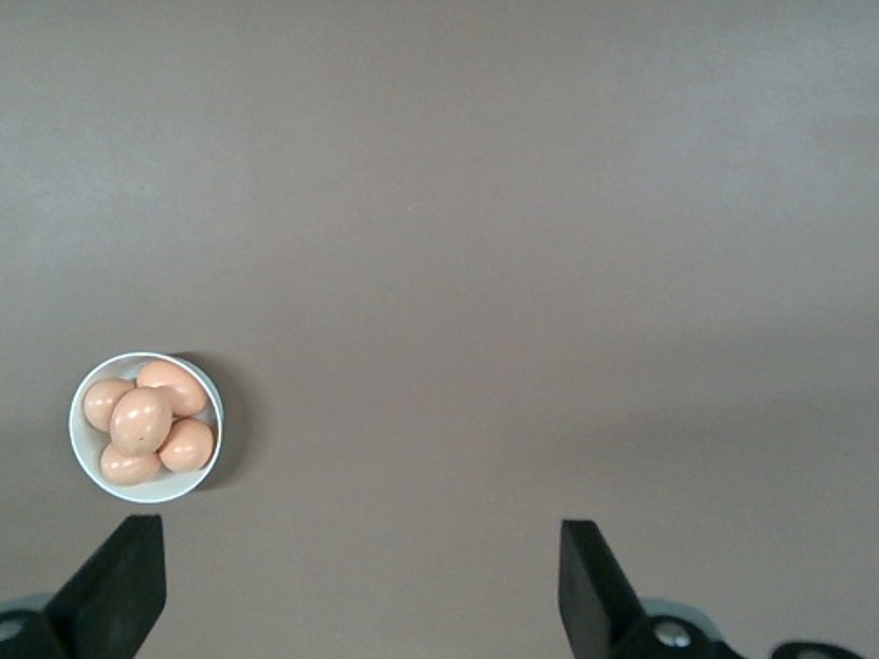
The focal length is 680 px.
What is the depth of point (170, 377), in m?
0.52
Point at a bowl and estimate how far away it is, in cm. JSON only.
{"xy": [168, 486], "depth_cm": 53.6}
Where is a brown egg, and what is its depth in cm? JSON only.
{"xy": [156, 374], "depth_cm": 52.3}
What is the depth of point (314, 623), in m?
0.58
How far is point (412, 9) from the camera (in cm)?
53.9
